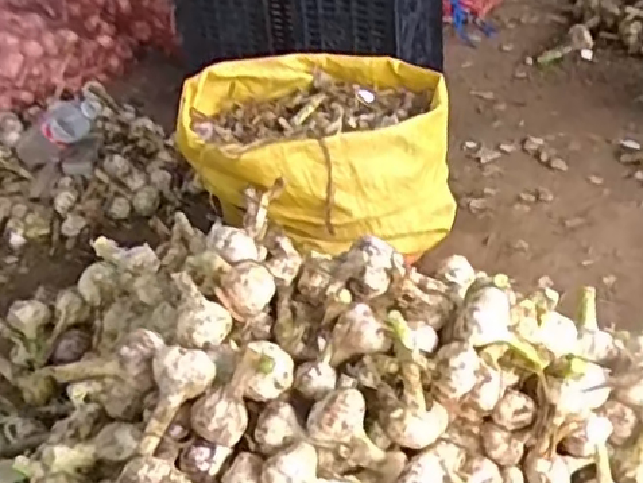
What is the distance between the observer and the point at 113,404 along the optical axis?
28.60 inches

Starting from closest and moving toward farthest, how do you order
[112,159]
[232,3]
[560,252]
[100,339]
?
[100,339], [560,252], [112,159], [232,3]

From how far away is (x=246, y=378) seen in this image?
0.709 metres

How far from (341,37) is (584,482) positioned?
109.2 centimetres

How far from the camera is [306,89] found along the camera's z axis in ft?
3.973

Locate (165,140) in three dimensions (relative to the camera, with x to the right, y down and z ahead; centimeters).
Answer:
(-31.5, -20.3, 154.2)

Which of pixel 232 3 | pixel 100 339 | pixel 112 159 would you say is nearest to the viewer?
pixel 100 339

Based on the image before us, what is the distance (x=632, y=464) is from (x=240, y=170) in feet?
1.994

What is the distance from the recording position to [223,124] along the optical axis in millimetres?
1129

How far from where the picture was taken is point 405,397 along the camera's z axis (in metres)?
0.718

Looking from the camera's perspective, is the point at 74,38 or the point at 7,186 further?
the point at 74,38

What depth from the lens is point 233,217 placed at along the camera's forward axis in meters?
1.107

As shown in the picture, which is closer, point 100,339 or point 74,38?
point 100,339

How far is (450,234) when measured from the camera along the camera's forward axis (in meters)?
1.195

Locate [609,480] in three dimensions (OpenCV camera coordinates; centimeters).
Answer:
(29.5, 24.5, 75.6)

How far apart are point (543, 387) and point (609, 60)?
1.248m

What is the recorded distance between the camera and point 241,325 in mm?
766

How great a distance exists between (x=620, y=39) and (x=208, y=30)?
989 mm

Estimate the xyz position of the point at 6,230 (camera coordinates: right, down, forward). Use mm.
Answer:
(-562, -20, 1380)

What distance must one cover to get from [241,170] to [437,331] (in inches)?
15.35

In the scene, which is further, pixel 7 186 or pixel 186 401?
pixel 7 186

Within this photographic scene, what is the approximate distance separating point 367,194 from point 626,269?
0.396 m

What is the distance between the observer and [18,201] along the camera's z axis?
1.463 metres
